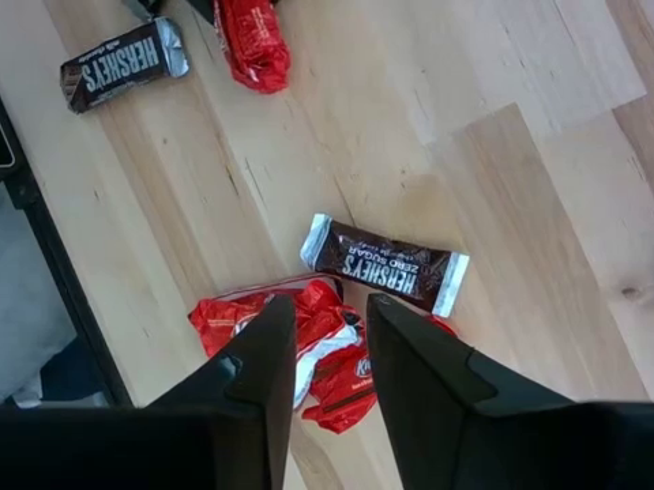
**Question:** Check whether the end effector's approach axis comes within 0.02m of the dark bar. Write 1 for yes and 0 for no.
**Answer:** 0

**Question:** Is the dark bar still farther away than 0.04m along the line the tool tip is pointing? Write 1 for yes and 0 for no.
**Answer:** 1

